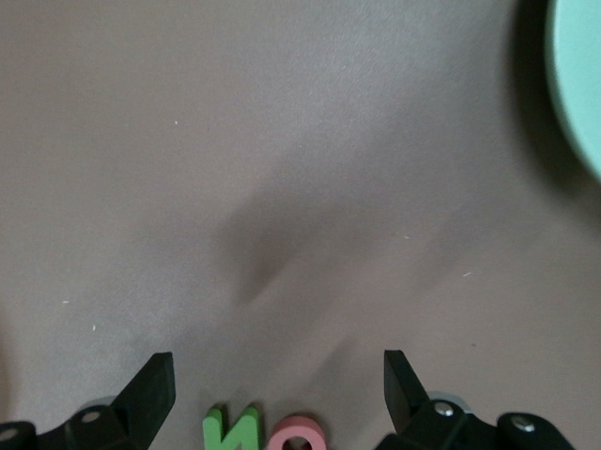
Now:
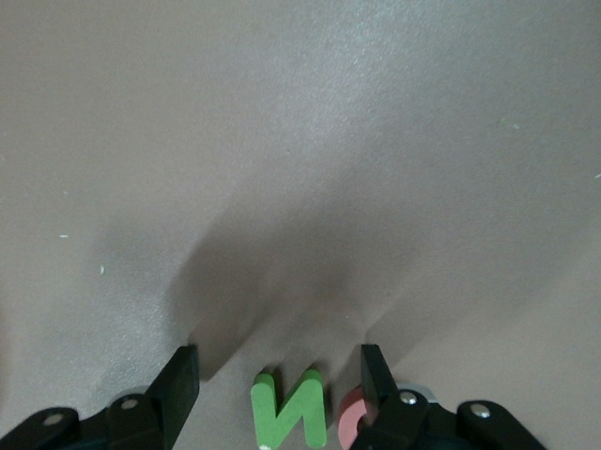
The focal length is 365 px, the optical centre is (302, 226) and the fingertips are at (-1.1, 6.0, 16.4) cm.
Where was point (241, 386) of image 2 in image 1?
[197, 418]
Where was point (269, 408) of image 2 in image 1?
[216, 435]
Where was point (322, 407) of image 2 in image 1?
[256, 436]
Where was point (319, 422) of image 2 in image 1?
[253, 447]
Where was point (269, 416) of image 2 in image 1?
[216, 442]
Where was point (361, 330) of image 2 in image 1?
[288, 379]
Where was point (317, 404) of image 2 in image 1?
[252, 434]
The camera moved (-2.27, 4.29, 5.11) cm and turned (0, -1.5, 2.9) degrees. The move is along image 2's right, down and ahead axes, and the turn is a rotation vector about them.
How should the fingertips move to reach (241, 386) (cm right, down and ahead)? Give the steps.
In image 1: (197, 418)
Lens distortion: small, but there's too little parallax to triangulate reliably
Estimated depth ≈ 15.6 cm
Right of the camera = (x - centre x) · depth / focal length = (241 - 302) · 15.6 / 365 = -2.6 cm
Down from the camera = (y - centre y) · depth / focal length = (386 - 226) · 15.6 / 365 = 6.8 cm
Offset = (right, down, depth) - fingertips = (-2.6, 6.8, 15.6) - (-1.1, 6.0, 16.4) = (-1.5, 0.8, -0.8) cm
Would the fingertips close on that exact spot? yes
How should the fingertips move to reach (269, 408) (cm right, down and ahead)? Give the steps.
In image 1: (216, 435)
Lens distortion: small
With the camera's turn undone = (216, 435) rotated by (0, 1.5, -2.9) degrees = (237, 438)
Disparity in x = 237 - 269 = -32 px
Pixels from centre = 237 - 302 = -65 px
Depth = (focal length · move right - pixels from centre · move ahead) / disparity = (365 · (-2.27) - (-65) · 5.11) / (-32) = (-828.55 - (-332.15)) / (-32) = -496.4 / (-32) = 15.5 cm
Right of the camera = (x - centre x) · depth / focal length = (269 - 302) · 15.5 / 365 = -1.4 cm
Down from the camera = (y - centre y) · depth / focal length = (408 - 226) · 15.5 / 365 = 7.7 cm
Offset = (right, down, depth) - fingertips = (-1.4, 7.7, 15.5) - (-1.1, 6.0, 16.4) = (-0.3, 1.7, -0.9) cm
Would the fingertips close on that exact spot? maybe
